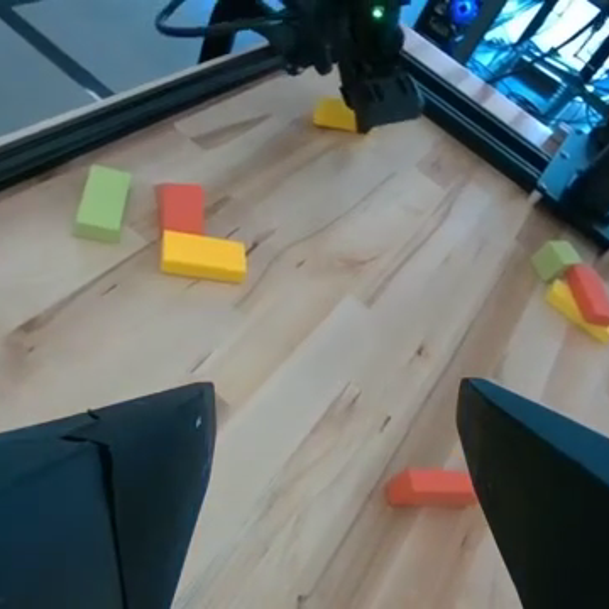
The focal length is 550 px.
Input: Width across the green block at (100,212), please. Use inches. Round it. Return JSON.
Output: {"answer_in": 1}
Input: Is the red block at (584,281) nearer to the camera than the green block at (100,212), or the other way round? Return JSON.
Output: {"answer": "green block"}
Input: How distant is the green block at (100,212) from the red block at (584,281)? Use inches. Round it. Return JSON.
Output: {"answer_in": 17}
